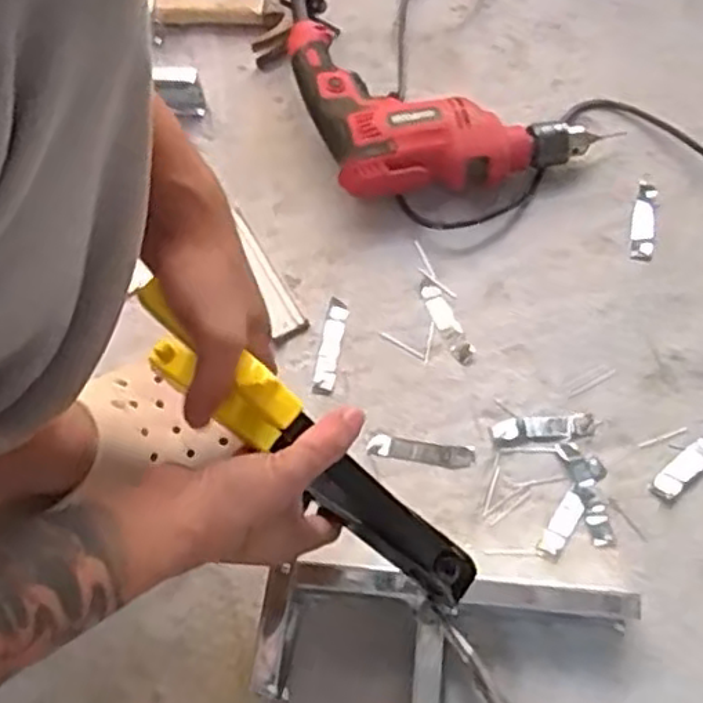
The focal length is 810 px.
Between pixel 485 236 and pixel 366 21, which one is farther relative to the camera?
pixel 366 21

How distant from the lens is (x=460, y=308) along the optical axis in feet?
2.296

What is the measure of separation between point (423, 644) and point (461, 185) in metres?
0.390

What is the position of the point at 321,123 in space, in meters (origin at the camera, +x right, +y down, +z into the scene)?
(-0.027, -0.207, 0.738)

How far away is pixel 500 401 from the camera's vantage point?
658 millimetres

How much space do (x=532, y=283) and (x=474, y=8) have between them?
35.8cm

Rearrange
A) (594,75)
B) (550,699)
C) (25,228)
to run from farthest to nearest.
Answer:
(594,75) → (550,699) → (25,228)

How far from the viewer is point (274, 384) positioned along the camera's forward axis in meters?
0.447

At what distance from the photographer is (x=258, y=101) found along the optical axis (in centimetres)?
82.7

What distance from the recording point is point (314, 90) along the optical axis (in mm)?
744

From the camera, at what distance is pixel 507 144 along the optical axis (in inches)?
28.37

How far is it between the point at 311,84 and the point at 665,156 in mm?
340

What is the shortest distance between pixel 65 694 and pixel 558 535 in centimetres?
36.8

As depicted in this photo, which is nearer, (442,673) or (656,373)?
(442,673)

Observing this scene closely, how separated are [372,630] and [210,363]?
253 mm

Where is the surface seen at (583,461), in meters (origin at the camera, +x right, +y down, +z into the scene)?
(0.182, 0.086, 0.628)

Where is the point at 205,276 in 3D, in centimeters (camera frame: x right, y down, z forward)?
(-7.4, -3.8, 42.1)

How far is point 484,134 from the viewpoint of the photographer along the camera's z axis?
28.15 inches

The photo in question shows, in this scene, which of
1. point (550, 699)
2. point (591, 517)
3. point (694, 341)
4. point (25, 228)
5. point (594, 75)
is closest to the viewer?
point (25, 228)

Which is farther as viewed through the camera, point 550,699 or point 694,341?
point 694,341

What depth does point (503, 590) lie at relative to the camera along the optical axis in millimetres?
546

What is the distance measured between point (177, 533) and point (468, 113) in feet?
1.564

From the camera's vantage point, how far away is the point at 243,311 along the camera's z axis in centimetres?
42.7
